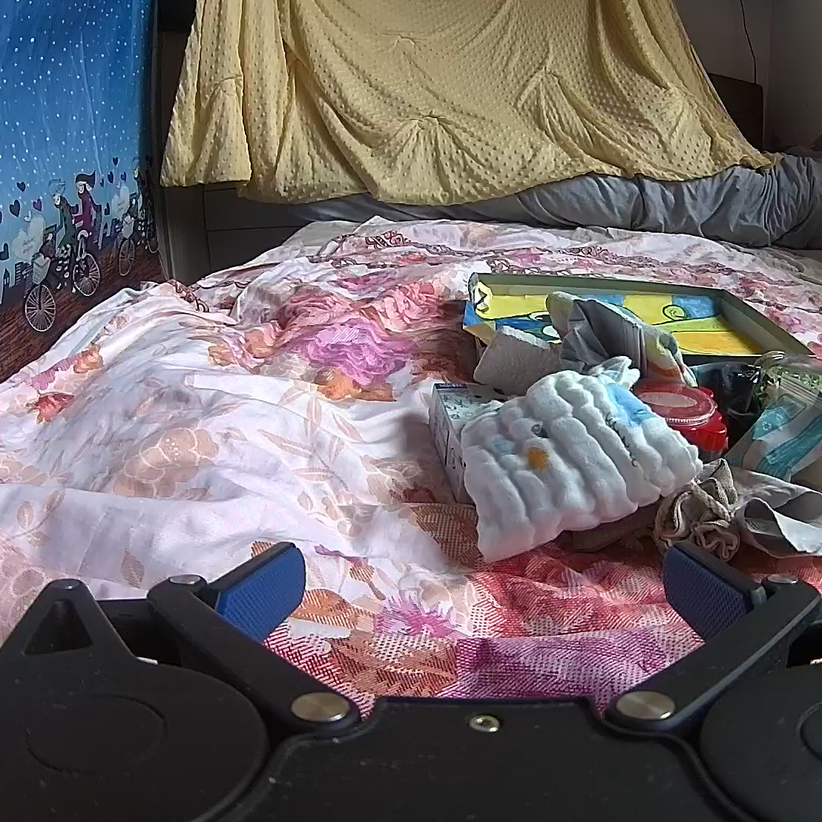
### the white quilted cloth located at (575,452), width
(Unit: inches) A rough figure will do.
4 inches.

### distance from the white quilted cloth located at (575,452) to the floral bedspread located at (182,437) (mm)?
213 millimetres.

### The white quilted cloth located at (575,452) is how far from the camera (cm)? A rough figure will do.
28 centimetres.

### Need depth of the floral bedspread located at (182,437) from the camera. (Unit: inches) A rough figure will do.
11 inches.

